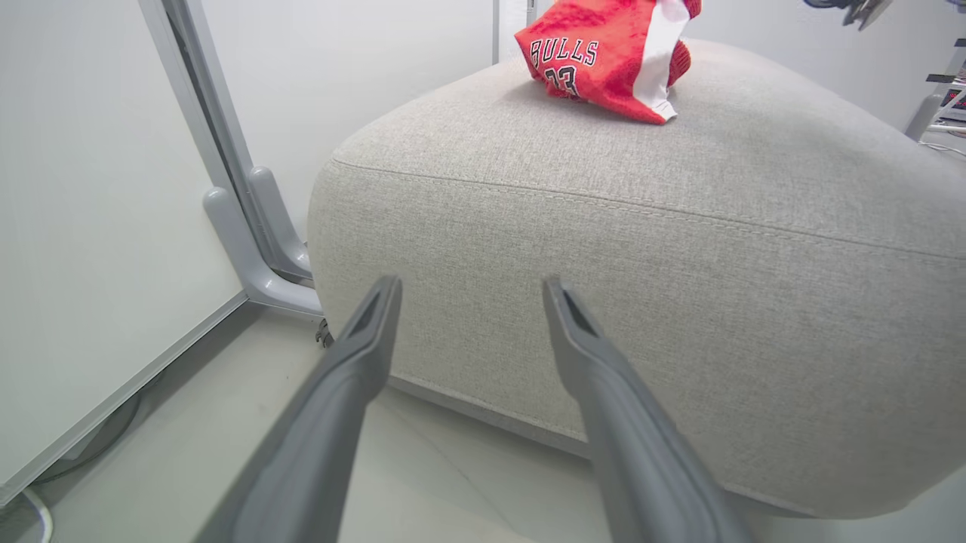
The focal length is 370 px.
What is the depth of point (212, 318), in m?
0.527
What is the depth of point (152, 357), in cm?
45.4
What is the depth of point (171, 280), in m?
0.462
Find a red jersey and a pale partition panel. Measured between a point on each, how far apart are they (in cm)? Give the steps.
Red jersey: at (603, 57), depth ≈ 28.0 cm
Pale partition panel: at (75, 227), depth ≈ 35.7 cm
Difference in the image plane ≈ 52.8 cm
Depth difference = 35.7 - 28.0 = 7.7 cm
Straight-line distance = √(difference in the image plane² + depth difference²) = √(52.8² + 7.7²) = 53.4 cm
